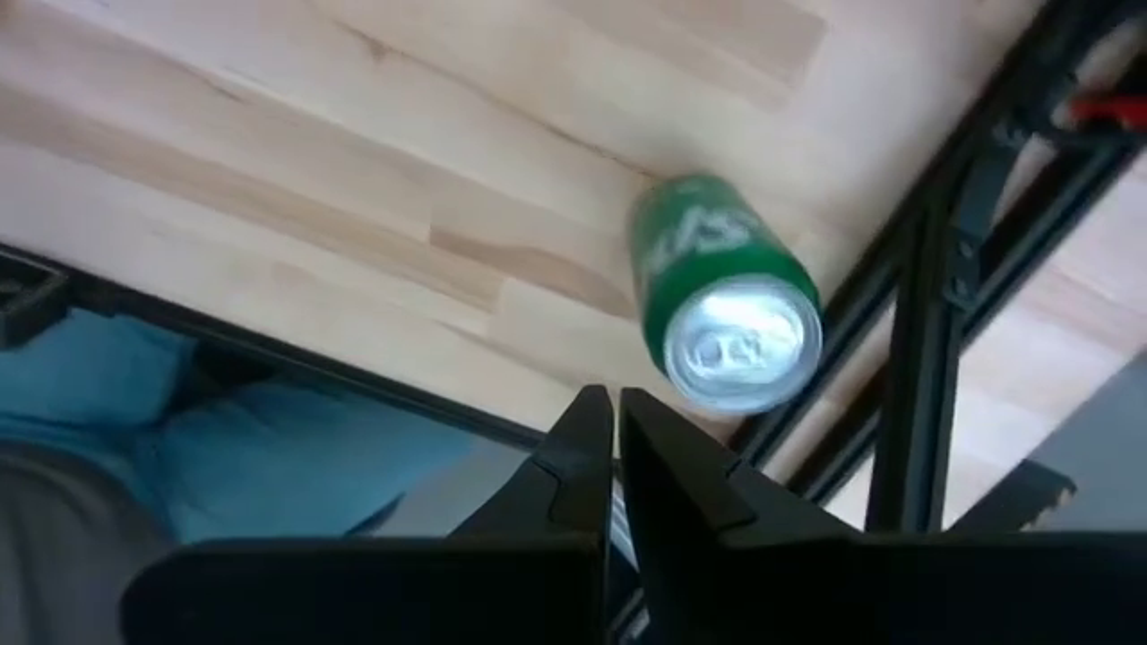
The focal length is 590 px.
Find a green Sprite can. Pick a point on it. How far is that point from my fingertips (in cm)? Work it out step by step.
Where the fingertips would meet: at (624, 416), depth ≈ 10.9 cm
Green Sprite can: at (726, 289), depth ≈ 19.2 cm
Forward = object depth − fingertip depth = 19.2 − 10.9 = 8.3 cm
Right of the fingertips ≈ 4.2 cm
Down from the fingertips ≈ -2.8 cm
Total distance = √(forward² + right² + down²) = √(8.3² + 4.2² + (-2.8)²) = 9.7 cm
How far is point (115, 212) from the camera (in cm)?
31.7
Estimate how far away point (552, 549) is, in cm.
3.5
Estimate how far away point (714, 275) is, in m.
0.195
